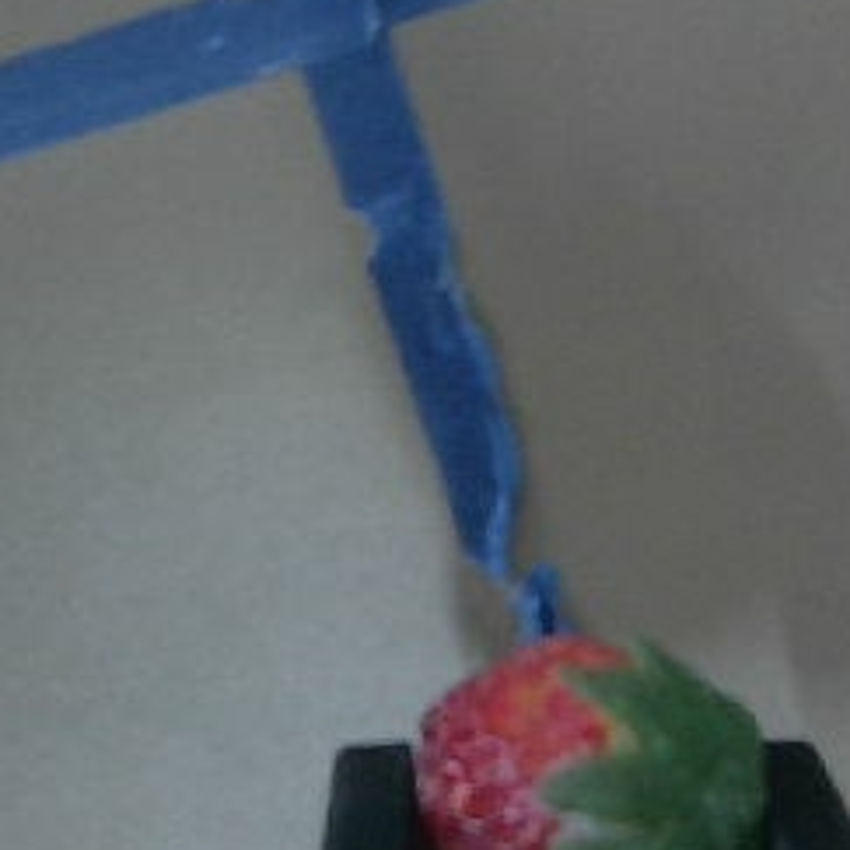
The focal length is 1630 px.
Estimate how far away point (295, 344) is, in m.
0.172
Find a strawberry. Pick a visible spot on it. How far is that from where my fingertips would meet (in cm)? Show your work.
Where the fingertips would meet: at (575, 845), depth: about 16.0 cm
Strawberry: at (592, 788), depth: about 13.2 cm
Ahead = object depth - fingertip depth = 13.2 - 16.0 = -2.8 cm
Right of the fingertips: about -0.1 cm
Down from the fingertips: about -1.5 cm
Total distance = sqrt(ahead^2 + right^2 + down^2) = sqrt((-2.8)^2 + (-0.1)^2 + (-1.5)^2) = 3.2 cm
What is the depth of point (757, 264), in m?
0.165
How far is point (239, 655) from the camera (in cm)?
18.0
